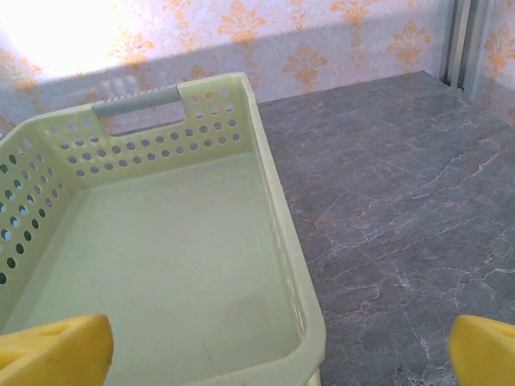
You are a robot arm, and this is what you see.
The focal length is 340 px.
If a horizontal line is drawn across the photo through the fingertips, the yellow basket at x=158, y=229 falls above it.
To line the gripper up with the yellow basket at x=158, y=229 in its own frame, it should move 10 centimetres left and 7 centimetres down.
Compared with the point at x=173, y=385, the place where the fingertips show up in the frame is higher.
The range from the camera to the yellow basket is 28 centimetres.
